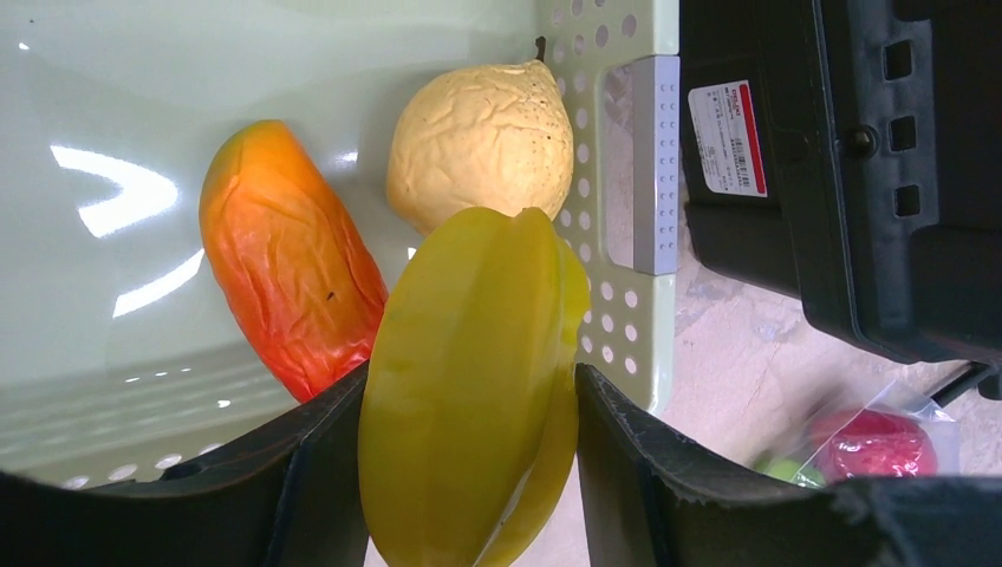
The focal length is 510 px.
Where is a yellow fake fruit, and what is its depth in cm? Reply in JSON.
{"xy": [468, 425], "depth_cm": 10.4}
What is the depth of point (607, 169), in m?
0.22
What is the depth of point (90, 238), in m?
0.19
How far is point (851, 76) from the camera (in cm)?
16.7
